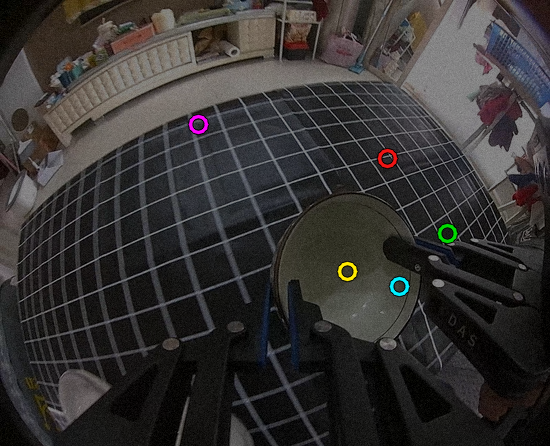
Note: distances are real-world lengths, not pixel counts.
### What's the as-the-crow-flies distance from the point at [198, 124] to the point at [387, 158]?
34.3 cm

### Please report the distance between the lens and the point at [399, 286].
13.5 cm

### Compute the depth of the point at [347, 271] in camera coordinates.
15.5 cm

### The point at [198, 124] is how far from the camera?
32.6 cm

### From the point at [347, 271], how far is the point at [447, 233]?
27.1 cm

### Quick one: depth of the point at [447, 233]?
27.8 cm

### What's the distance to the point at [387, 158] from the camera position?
32.3 cm

